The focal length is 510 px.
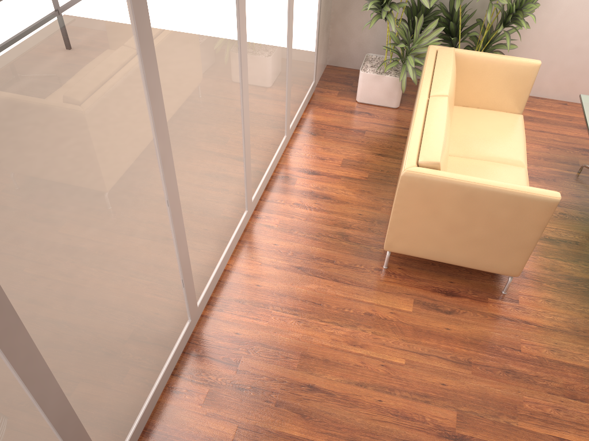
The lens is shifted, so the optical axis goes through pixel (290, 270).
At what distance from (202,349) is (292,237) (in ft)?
3.61

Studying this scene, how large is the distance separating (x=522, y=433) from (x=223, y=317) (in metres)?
1.78

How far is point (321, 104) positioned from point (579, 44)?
244cm

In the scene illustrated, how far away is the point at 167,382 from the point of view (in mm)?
2793

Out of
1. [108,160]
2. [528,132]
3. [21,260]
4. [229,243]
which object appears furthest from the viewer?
[528,132]

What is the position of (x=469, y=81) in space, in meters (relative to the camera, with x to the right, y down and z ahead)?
(1.43, -1.51, 4.06)

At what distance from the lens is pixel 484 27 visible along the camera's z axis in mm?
4561

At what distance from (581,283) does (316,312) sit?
1.81 metres

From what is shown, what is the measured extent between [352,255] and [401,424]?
125 cm

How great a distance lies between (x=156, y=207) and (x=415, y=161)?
152 centimetres

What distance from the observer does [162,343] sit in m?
2.60

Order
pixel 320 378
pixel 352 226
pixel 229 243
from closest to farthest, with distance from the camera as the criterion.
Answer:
pixel 320 378 < pixel 229 243 < pixel 352 226

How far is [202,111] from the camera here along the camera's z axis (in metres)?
2.46

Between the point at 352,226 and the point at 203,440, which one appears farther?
the point at 352,226

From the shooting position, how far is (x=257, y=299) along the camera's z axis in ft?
10.6

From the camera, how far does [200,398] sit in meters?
2.73

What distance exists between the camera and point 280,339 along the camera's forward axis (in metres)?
3.01

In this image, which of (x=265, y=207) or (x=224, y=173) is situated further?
(x=265, y=207)

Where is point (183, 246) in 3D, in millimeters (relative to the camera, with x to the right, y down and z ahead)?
(-544, -118, 2580)

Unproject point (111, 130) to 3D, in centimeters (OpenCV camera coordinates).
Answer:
(-61, -48, 173)

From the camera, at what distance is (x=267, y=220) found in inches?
147

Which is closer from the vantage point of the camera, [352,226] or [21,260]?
[21,260]

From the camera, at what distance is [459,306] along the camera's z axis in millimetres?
3224
